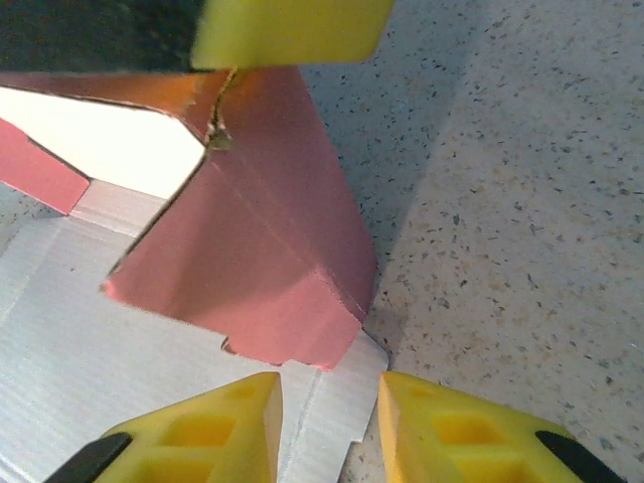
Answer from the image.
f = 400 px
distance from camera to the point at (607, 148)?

Depth: 17.0 centimeters.

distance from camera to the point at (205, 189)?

Depth: 6.2 centimeters.

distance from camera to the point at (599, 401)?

Depth: 13.7 centimeters.

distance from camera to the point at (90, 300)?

Depth: 21.5 centimeters.

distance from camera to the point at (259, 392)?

Depth: 7.8 centimeters.

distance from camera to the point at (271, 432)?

Depth: 7.8 centimeters.

